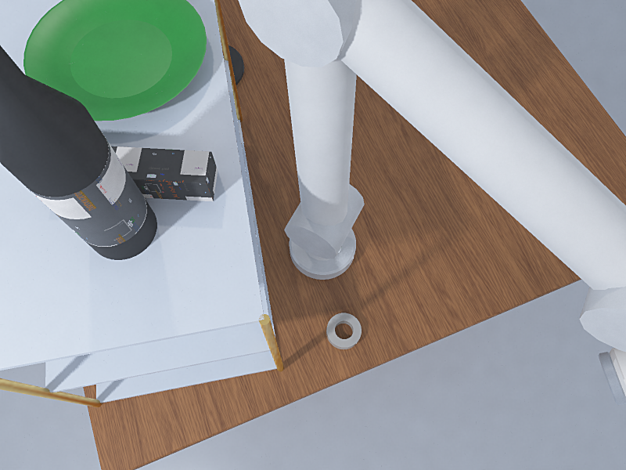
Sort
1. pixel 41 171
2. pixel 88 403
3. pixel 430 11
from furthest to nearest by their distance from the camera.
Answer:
pixel 430 11 → pixel 88 403 → pixel 41 171

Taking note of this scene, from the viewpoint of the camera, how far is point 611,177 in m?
1.001

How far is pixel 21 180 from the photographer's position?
389mm

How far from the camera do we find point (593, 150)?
1.026m

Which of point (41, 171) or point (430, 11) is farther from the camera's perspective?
point (430, 11)

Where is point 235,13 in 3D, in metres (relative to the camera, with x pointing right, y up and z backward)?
(-0.182, 0.518, -1.161)

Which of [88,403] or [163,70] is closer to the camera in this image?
[163,70]

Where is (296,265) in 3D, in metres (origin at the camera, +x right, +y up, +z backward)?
(-0.029, -0.056, -0.902)

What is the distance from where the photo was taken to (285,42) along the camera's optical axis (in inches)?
16.22

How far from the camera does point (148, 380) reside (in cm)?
82.8

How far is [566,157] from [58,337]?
51.1 centimetres

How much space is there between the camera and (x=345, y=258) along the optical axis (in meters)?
0.888

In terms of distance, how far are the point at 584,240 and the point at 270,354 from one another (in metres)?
0.561

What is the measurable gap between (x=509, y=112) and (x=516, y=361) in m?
1.308

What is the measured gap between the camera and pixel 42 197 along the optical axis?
411 millimetres

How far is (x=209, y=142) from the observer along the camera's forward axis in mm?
605

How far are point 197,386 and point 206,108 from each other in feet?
1.533

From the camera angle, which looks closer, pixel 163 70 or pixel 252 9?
pixel 252 9

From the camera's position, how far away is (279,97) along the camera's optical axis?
106.9 centimetres

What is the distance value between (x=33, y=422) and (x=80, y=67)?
1.209m

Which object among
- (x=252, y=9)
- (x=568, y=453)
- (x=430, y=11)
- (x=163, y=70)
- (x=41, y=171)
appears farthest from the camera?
(x=568, y=453)

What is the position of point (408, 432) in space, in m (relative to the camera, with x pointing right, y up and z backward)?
(0.276, -0.571, -1.437)

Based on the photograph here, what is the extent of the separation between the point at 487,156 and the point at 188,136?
1.191 ft
